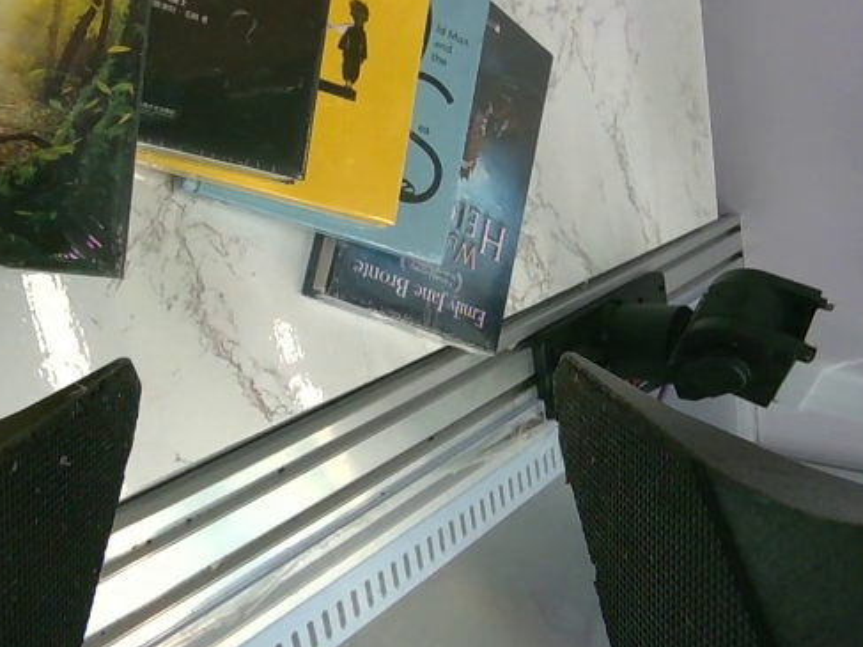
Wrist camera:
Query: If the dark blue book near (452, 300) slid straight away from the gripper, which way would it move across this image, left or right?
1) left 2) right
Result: 2
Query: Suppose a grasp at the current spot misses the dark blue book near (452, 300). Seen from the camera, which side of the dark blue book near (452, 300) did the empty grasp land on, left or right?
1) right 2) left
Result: 2
